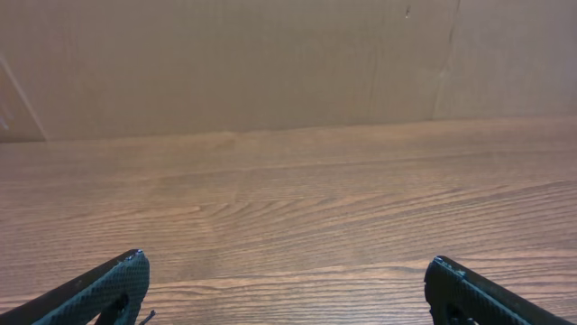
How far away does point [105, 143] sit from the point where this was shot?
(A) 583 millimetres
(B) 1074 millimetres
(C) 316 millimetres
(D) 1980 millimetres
A
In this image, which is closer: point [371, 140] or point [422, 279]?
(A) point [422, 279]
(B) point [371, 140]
A
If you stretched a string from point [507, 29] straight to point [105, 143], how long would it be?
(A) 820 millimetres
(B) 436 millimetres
A
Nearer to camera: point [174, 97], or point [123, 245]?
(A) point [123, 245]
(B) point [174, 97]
A
